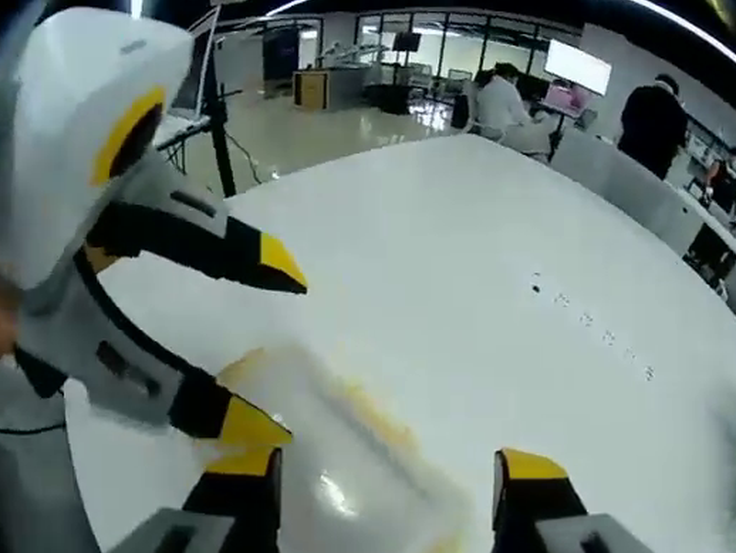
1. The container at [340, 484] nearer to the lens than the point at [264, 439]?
No.
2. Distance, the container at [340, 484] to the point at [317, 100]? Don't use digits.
Five thousand two hundred twenty-one millimetres.
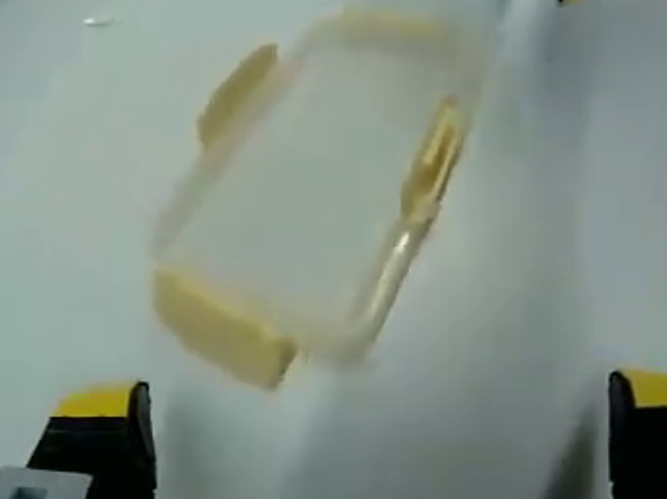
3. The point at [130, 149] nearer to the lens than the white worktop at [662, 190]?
No.
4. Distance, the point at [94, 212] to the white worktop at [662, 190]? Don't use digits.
Two hundred eighty-nine millimetres.
